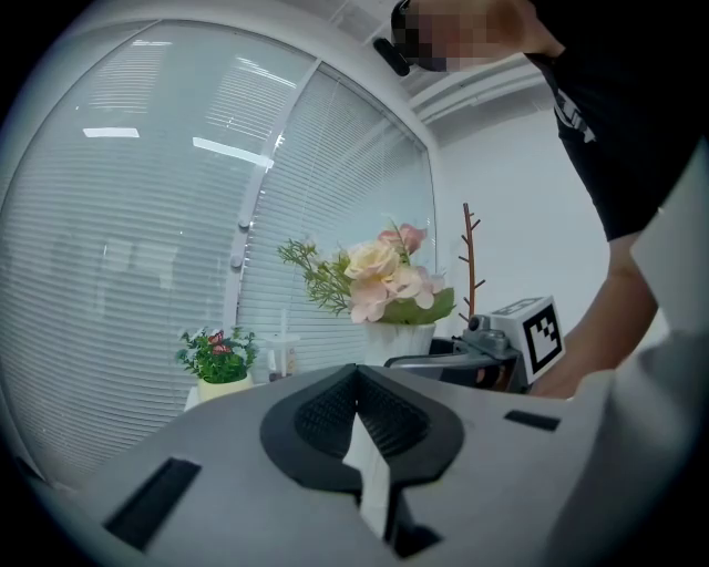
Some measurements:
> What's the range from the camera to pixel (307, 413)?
about 61 mm
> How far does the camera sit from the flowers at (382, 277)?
about 123 mm
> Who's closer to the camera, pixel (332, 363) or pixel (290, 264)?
pixel (290, 264)
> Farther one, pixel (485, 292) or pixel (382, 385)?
pixel (485, 292)
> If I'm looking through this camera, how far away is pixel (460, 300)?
about 1114 mm
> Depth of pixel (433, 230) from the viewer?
about 1103 mm
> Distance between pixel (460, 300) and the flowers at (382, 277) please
about 1253 mm
